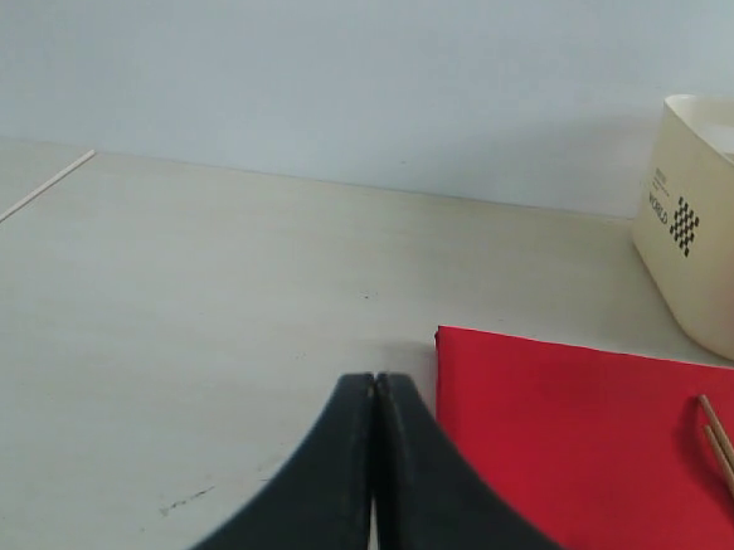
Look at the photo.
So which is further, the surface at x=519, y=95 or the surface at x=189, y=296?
The surface at x=519, y=95.
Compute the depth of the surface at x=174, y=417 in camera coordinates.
Around 0.316m.
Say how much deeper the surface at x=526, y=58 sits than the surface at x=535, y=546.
Around 0.415m.
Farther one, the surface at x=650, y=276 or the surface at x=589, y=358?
The surface at x=650, y=276.
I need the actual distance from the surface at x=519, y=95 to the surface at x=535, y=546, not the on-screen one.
Around 0.477m.
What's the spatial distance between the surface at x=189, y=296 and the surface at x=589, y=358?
Around 0.249m.
